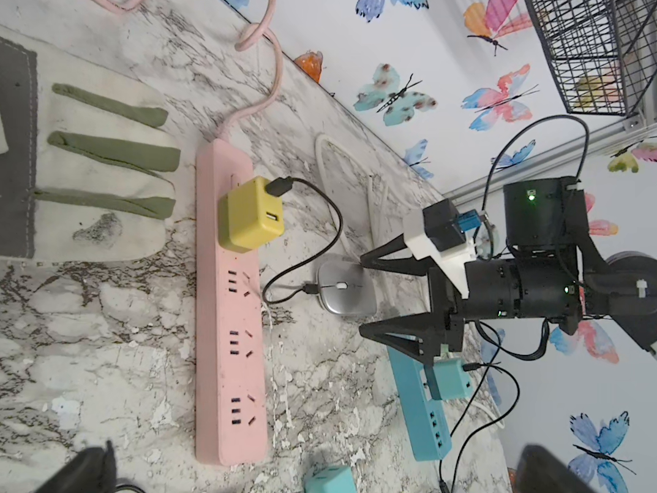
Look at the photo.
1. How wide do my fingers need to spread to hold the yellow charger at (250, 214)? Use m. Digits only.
0.051
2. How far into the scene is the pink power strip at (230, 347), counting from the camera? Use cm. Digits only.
28.6
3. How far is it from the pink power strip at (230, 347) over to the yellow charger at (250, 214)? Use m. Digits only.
0.087
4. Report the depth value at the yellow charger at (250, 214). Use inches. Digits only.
11.4
